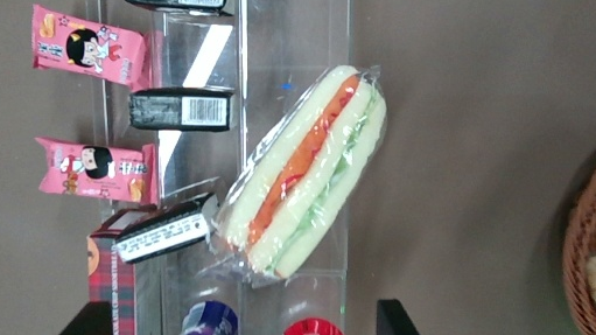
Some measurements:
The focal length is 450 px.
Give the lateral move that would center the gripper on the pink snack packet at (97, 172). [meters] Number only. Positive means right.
-0.157
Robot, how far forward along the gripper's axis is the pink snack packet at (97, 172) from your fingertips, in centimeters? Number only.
26.0
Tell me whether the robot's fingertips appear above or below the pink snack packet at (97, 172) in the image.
below
